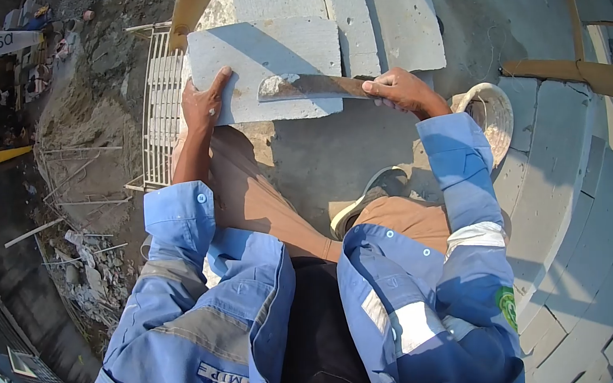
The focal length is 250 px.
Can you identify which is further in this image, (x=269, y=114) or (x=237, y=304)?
(x=269, y=114)

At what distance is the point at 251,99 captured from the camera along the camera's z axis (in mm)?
434

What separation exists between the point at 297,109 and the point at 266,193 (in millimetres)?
178

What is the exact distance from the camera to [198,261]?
349 millimetres

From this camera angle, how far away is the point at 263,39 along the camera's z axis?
1.277ft

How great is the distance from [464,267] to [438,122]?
228 mm

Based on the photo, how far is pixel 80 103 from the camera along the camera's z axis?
2.866 meters

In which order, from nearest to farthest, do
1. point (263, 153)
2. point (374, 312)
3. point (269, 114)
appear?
point (374, 312) → point (269, 114) → point (263, 153)

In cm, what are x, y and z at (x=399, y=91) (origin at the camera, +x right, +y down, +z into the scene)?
(16.2, -17.0, 38.2)

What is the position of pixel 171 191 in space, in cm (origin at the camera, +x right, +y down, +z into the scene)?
(-21.2, 0.2, 34.9)

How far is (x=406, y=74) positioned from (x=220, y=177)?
1.308ft

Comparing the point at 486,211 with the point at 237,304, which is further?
the point at 486,211

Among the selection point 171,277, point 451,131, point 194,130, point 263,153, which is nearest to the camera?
point 171,277

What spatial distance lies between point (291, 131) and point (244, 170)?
23.3 cm

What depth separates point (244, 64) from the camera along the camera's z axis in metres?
0.405

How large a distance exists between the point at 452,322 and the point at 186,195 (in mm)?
390

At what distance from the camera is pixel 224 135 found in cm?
50.0

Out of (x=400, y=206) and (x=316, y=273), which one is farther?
(x=400, y=206)

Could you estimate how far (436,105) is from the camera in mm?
354

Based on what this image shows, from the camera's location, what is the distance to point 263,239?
0.437 metres

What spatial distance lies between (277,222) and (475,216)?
357mm

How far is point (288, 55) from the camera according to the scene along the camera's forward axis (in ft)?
1.321

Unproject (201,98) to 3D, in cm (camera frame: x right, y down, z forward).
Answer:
(-19.0, -16.9, 40.0)
